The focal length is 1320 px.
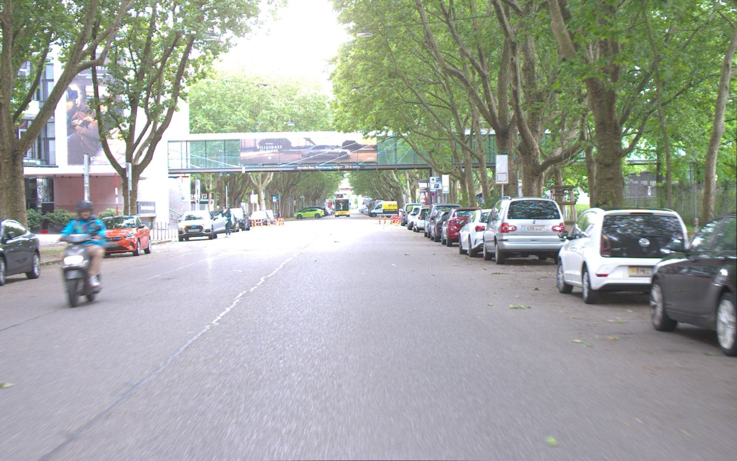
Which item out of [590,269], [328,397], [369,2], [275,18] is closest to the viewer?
[328,397]

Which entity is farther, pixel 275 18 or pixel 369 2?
pixel 369 2

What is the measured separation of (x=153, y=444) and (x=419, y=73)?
67750mm

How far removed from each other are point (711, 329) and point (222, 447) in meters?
7.85

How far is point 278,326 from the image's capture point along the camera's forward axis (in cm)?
1597

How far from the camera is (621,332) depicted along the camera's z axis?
1543 cm

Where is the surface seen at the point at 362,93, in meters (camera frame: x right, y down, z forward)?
(-0.18, -7.71, 77.10)

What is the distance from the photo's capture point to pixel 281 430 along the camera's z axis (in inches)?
342

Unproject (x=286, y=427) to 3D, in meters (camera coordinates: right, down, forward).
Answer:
(-0.53, 1.34, 8.83)

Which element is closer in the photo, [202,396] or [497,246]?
[202,396]

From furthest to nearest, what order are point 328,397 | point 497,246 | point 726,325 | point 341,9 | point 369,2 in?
point 369,2
point 341,9
point 497,246
point 726,325
point 328,397

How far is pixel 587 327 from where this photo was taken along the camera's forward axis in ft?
52.6

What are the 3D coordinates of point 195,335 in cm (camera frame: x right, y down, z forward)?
(-195, 124, 1504)

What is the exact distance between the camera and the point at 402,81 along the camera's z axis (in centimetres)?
7533

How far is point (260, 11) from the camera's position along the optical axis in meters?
63.8

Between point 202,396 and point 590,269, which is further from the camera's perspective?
point 590,269

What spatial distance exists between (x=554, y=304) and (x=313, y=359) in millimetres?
7637

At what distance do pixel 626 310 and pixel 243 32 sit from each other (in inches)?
1747

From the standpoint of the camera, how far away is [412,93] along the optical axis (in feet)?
259

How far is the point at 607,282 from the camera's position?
19.4 m

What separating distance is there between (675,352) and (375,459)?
21.1 ft

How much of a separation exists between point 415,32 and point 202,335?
63885mm

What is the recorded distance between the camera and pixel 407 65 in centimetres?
6898
